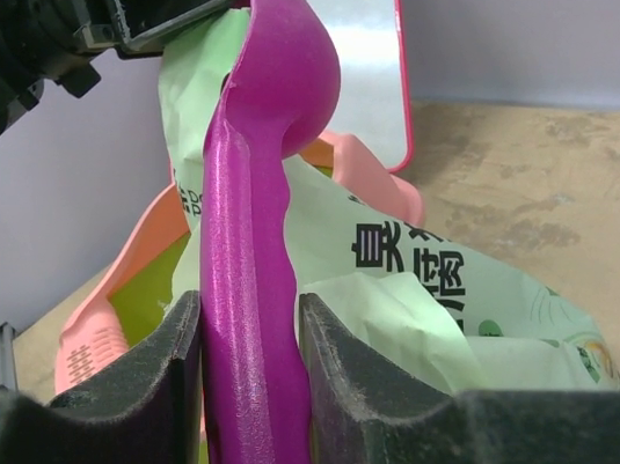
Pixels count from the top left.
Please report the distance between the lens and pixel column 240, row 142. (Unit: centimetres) 15.2 cm from the camera.
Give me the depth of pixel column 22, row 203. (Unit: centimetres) Maybe 78.2 cm.
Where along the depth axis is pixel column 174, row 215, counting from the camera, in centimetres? Close to 55.2 cm.
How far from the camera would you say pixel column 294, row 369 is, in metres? 0.112 m, roughly.
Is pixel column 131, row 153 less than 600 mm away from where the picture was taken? no
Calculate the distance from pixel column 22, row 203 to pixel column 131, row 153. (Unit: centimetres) Roughly 19.7 cm in a straight line.
